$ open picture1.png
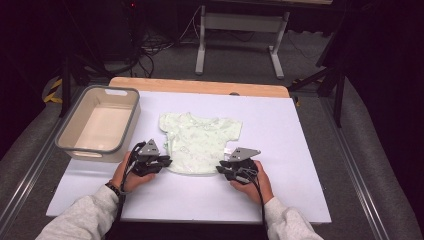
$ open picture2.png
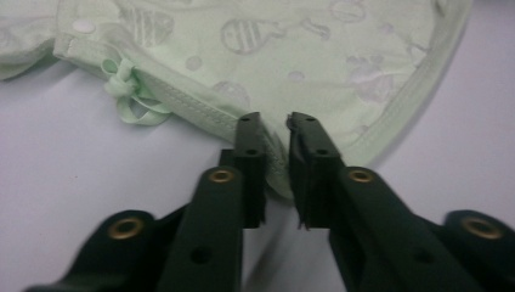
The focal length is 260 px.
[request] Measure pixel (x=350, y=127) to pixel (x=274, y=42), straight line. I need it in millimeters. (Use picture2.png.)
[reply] 75
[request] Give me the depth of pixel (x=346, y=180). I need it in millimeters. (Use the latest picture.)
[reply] 66
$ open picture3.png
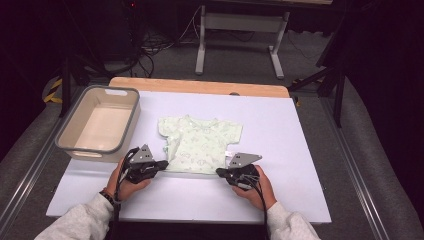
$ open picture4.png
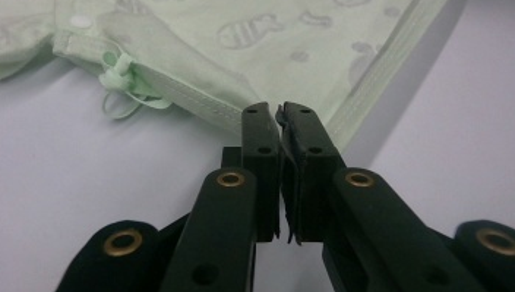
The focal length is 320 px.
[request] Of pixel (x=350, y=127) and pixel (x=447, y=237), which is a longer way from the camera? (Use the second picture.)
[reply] pixel (x=350, y=127)
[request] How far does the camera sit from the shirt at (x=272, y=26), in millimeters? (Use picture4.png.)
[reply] 158
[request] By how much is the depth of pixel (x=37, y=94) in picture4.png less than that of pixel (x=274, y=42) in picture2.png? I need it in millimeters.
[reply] 27
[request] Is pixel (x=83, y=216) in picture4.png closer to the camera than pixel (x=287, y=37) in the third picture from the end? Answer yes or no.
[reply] yes
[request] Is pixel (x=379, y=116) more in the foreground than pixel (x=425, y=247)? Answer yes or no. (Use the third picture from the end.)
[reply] no
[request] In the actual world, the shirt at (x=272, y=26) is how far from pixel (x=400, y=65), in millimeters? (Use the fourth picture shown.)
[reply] 64
